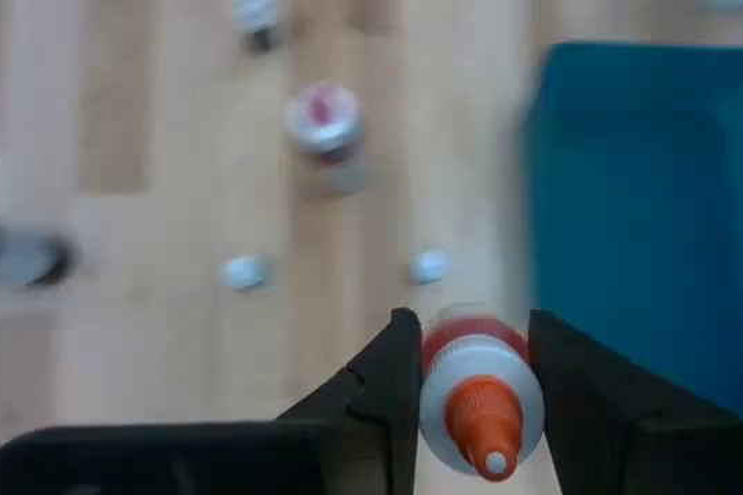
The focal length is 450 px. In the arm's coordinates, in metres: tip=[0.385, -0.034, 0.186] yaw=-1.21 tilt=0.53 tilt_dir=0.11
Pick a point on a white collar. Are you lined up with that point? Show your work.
White collar: pixel (442, 388)
Spot straight below the gripper: (475, 326)
Error right in the image ≈ -0.011 m
Error up in the image ≈ -0.012 m
Image right, in the arm's axes = (cos(yaw), sin(yaw)) = (cos(-1.21), sin(-1.21)) = (0.353, -0.936)
Image up, in the arm's axes = (-sin(yaw), cos(yaw)) = (0.936, 0.353)
Move = error right · image right + error up · image up = -0.011 · (0.353, -0.936) + (-0.012) · (0.936, 0.353) = (-0.015, 0.006) m
New position = tip + move = (0.385, -0.034) + (-0.015, 0.006) = (0.370, -0.028) m
Distance to move = √((-0.015)² + 0.006²) = 0.016 m
Lined up (within 0.02 m)? 0.016 < 0.02, so yes
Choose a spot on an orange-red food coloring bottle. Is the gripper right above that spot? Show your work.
Orange-red food coloring bottle: pixel (478, 396)
Spot straight below the gripper: (475, 326)
Error right in the image ≈ -0.006 m
Error up in the image ≈ -0.013 m
Image right, in the arm's axes = (cos(yaw), sin(yaw)) = (cos(-1.21), sin(-1.21)) = (0.353, -0.936)
Image up, in the arm's axes = (-sin(yaw), cos(yaw)) = (0.936, 0.353)
Move = error right · image right + error up · image up = -0.006 · (0.353, -0.936) + (-0.013) · (0.936, 0.353) = (-0.014, 0.001) m
New position = tip + move = (0.385, -0.034) + (-0.014, 0.001) = (0.371, -0.033) m
Distance to move = √((-0.014)² + 0.001²) = 0.014 m
Lined up (within 0.02 m)? 0.014 < 0.02, so yes
